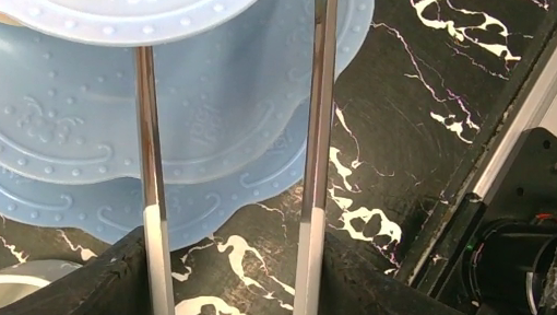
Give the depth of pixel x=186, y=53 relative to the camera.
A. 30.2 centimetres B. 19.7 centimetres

B

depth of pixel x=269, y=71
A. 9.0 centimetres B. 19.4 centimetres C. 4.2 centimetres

B

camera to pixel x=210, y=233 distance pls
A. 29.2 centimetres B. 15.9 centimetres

A

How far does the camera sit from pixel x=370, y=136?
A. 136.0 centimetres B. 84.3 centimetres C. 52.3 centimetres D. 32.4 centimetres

D

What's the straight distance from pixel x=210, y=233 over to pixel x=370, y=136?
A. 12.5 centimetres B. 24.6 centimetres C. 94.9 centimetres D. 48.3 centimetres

A

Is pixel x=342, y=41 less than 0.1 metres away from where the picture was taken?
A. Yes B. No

B

